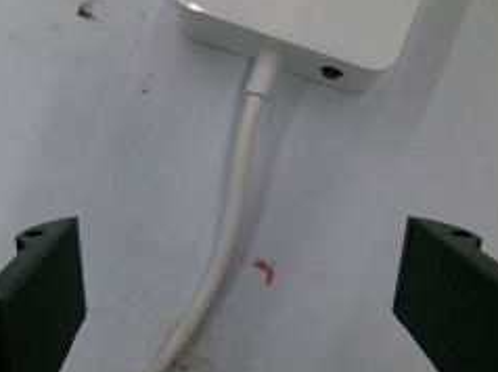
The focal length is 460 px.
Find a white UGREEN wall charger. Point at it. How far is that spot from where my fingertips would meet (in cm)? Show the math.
Where the fingertips would meet: at (239, 270), depth ≈ 11.4 cm
White UGREEN wall charger: at (337, 30), depth ≈ 15.9 cm
Forward = object depth − fingertip depth = 15.9 − 11.4 = 4.5 cm
Right of the fingertips ≈ 3.9 cm
Down from the fingertips ≈ -8.2 cm
Total distance = √(forward² + right² + down²) = √(4.5² + 3.9² + (-8.2)²) = 10.1 cm
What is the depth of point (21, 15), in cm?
19.7
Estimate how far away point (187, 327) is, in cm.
19.5
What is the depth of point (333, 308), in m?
0.194
